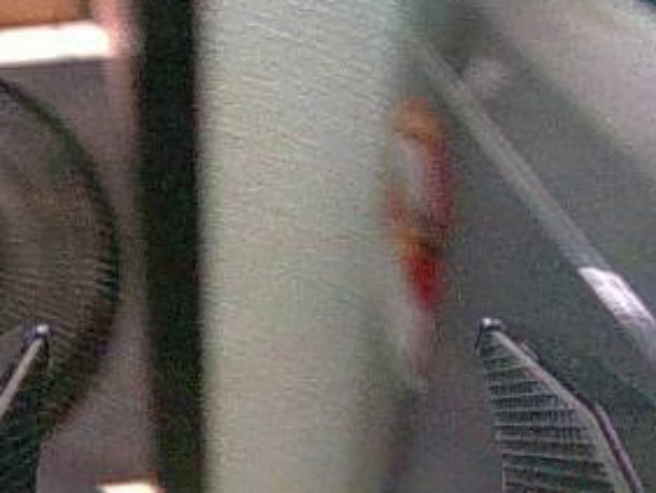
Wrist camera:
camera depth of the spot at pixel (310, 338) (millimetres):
648
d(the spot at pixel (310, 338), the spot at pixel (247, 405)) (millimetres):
72
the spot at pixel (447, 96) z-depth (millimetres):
370
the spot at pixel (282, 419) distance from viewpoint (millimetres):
691
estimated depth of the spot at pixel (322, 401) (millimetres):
685
